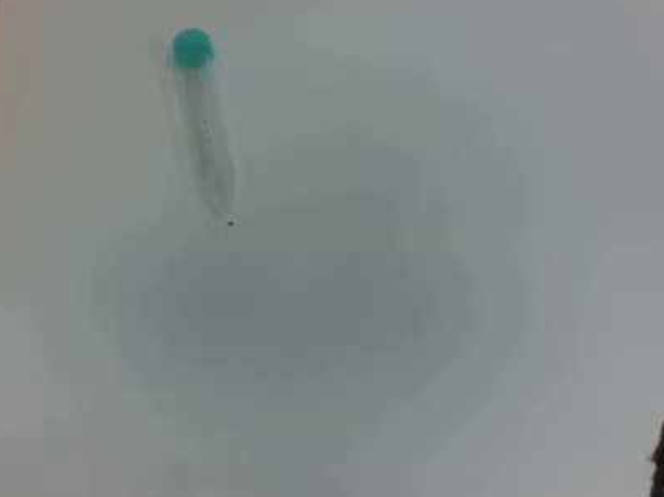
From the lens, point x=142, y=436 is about 39 cm away.
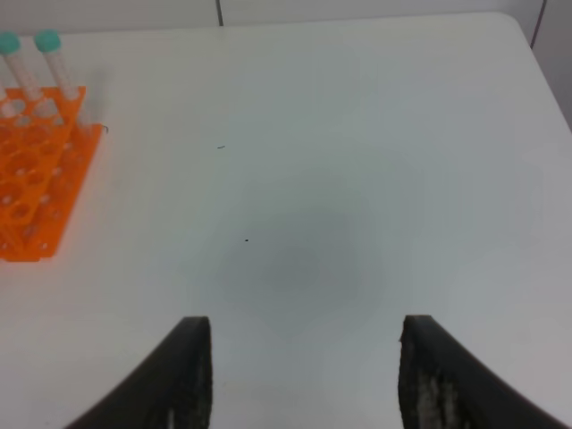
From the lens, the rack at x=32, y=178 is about 45 cm away.
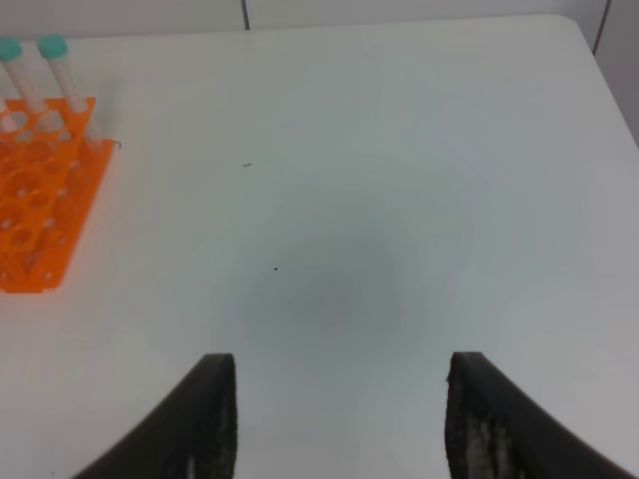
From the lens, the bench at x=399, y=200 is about 50 cm away.
